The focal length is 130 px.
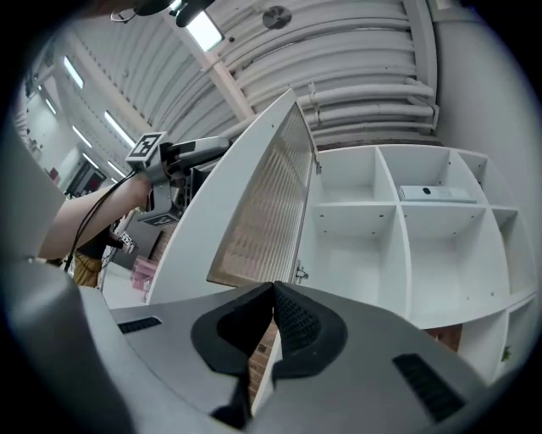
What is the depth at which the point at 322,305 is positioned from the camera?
2.58 inches

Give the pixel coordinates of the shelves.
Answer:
(398, 237)

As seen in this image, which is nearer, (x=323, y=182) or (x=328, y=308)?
(x=328, y=308)

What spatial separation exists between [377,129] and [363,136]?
145 mm

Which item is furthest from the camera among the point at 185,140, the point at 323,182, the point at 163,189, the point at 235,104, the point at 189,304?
the point at 185,140

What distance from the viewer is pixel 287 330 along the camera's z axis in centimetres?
8.0

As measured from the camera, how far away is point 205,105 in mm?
1321

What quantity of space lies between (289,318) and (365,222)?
485 millimetres

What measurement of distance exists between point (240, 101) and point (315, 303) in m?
1.771

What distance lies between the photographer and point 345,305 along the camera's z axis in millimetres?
62

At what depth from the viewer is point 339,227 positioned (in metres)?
0.502

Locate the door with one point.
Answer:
(262, 203)

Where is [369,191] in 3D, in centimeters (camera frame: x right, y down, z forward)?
(53.9, -13.8, 60.8)

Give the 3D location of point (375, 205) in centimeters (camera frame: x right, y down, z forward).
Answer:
(32.9, -3.3, 34.5)

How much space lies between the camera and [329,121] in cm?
92.5

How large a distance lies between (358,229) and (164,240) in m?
2.425

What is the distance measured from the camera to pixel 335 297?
73 millimetres

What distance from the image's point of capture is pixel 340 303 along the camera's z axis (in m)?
0.065

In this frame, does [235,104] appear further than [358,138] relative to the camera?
Yes
